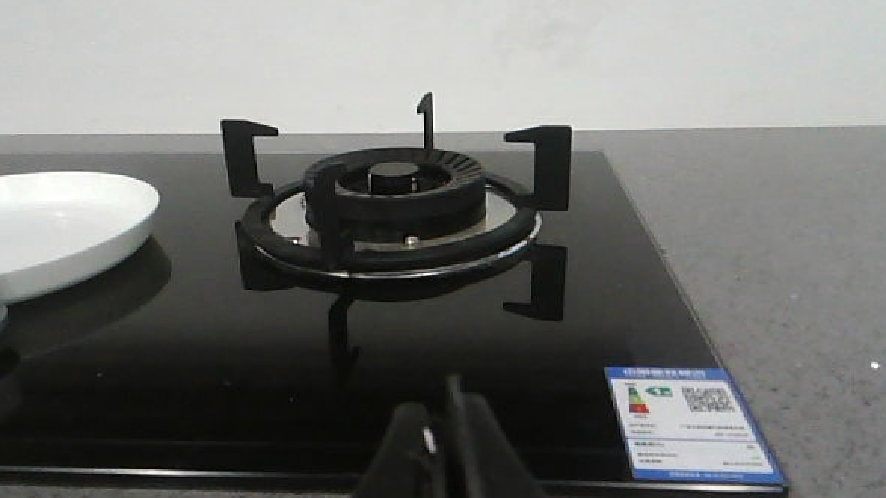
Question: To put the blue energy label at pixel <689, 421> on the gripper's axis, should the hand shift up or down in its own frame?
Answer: Down

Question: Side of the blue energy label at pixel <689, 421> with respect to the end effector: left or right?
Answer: Right

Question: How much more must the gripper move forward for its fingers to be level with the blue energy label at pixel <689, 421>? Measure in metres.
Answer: Approx. 0.126 m

